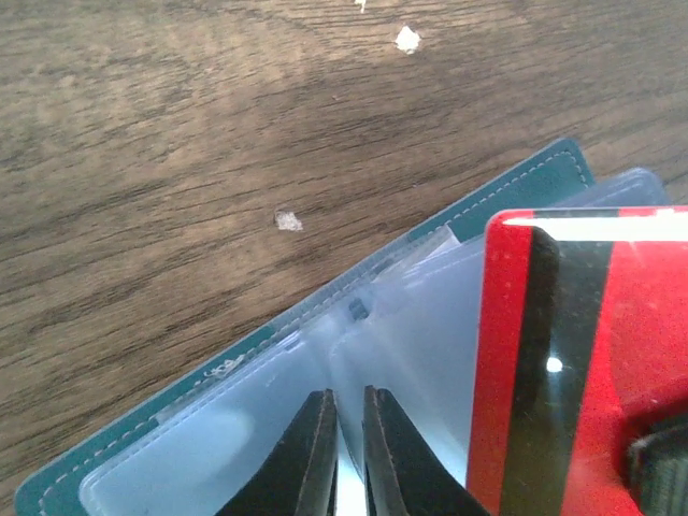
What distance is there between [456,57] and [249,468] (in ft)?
0.405

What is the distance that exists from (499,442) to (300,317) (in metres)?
0.052

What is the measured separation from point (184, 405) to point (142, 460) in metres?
0.013

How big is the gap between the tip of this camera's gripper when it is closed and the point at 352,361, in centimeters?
1.2

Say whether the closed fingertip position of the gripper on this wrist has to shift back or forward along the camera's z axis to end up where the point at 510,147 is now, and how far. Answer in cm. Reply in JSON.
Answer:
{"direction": "forward", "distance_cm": 3.5}

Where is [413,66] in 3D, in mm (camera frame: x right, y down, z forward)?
(18, -55, 119)

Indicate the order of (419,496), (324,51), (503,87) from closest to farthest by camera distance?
1. (419,496)
2. (324,51)
3. (503,87)

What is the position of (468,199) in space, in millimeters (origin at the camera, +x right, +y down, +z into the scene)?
(35, -18, 122)

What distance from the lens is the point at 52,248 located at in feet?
0.282

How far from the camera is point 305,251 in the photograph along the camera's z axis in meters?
0.105

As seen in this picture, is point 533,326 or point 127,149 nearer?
point 533,326

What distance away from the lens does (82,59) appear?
90 mm

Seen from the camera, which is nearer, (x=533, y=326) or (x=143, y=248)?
(x=533, y=326)

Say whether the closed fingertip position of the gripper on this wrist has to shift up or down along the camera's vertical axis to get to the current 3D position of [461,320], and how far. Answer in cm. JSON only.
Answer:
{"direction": "up", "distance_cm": 2.1}

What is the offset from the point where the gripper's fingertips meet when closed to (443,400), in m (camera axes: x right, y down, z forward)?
(0.021, -0.003, 0.002)

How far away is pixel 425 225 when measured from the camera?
0.116 meters

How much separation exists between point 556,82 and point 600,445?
0.117 meters

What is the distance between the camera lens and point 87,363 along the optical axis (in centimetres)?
8.7

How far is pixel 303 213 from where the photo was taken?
0.105m

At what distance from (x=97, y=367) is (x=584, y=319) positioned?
9.2 cm

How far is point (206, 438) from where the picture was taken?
89 millimetres

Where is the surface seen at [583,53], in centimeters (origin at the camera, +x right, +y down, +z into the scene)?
(8.1, -7.2, 14.3)

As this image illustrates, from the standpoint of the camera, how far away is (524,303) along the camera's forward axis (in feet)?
0.199

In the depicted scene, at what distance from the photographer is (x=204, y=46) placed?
3.89 inches

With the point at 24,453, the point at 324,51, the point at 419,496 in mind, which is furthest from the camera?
the point at 324,51

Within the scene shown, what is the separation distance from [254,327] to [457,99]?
8.7 centimetres

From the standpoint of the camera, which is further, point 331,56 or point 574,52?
point 574,52
